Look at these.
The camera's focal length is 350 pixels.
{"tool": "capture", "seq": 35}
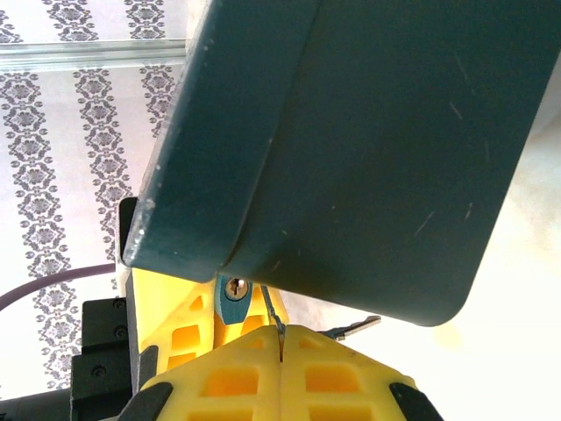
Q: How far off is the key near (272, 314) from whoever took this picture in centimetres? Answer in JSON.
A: {"value_cm": 12.5}
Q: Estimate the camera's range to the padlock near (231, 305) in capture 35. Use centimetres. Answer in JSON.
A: {"value_cm": 11.6}
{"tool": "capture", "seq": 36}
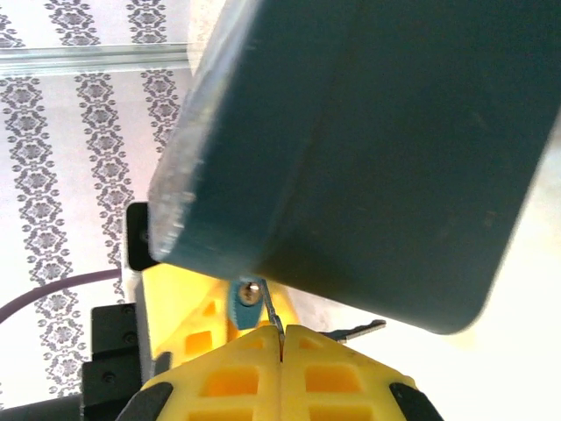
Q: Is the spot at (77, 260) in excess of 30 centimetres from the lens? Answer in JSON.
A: {"value": true}
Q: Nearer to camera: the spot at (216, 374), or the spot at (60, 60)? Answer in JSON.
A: {"value": "spot at (216, 374)"}
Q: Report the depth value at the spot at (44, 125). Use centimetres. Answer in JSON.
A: {"value_cm": 68.7}
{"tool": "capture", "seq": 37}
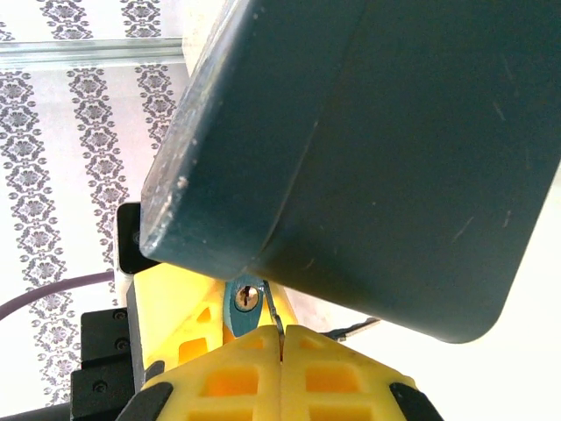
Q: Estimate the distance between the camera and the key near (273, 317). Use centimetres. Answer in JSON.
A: {"value_cm": 11.9}
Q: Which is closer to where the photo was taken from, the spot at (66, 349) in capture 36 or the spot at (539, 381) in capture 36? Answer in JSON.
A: {"value": "spot at (539, 381) in capture 36"}
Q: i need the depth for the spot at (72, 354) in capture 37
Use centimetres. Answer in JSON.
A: {"value_cm": 62.4}
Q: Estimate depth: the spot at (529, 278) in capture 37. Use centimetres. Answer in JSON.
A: {"value_cm": 13.2}
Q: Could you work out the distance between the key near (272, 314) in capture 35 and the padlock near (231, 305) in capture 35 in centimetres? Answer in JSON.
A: {"value_cm": 1.7}
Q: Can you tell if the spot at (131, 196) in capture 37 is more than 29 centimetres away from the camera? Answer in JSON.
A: {"value": true}
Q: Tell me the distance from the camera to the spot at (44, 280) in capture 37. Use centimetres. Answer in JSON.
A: {"value_cm": 63.0}
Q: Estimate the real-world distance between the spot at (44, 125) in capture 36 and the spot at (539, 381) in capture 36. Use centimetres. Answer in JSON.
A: {"value_cm": 83.6}
